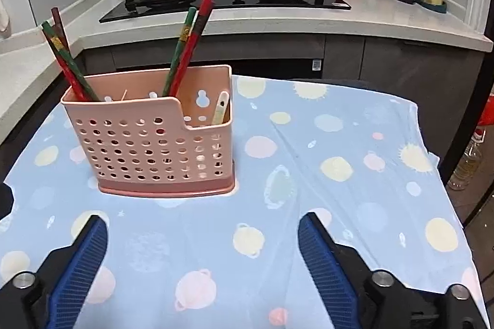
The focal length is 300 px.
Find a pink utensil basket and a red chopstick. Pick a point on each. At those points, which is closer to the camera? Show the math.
Pink utensil basket: pixel (146, 146), depth ~ 32.2 cm
Red chopstick: pixel (207, 5), depth ~ 27.1 cm
Comparison: 27.1 < 32.2
Answer: red chopstick
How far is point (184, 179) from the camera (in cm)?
35.8
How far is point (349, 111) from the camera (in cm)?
46.7
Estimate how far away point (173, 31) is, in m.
0.73
